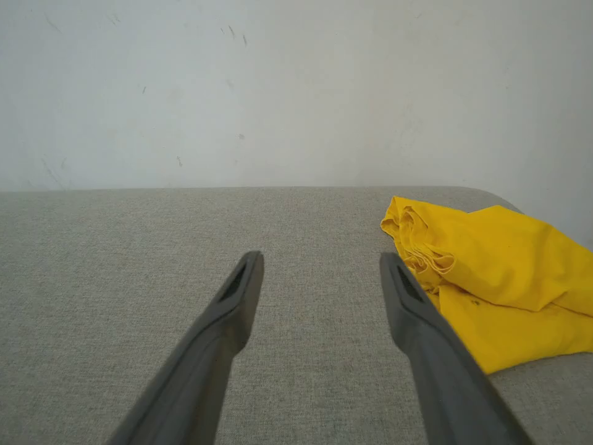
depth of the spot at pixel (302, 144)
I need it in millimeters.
565

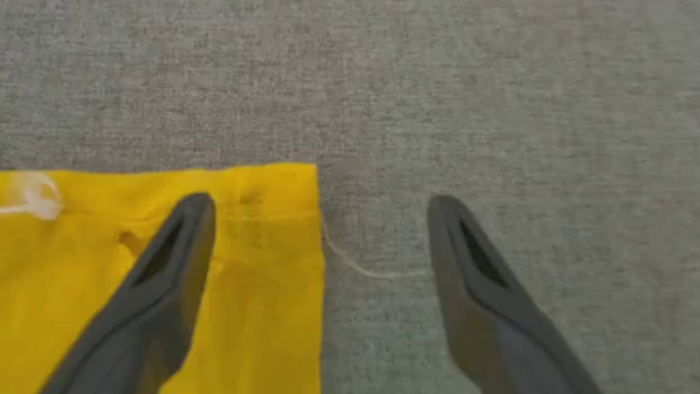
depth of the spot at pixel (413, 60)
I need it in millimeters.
147

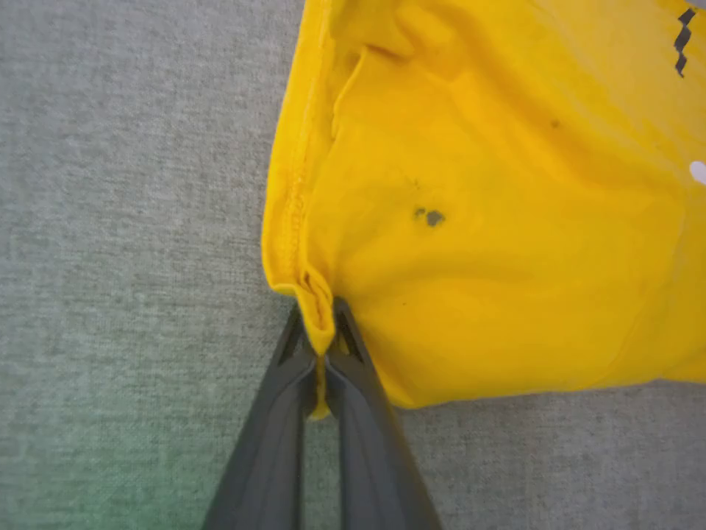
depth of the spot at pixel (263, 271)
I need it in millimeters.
99

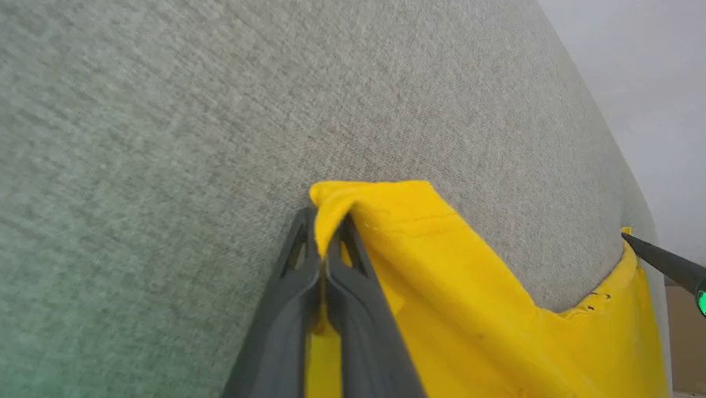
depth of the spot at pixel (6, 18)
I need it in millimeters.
67

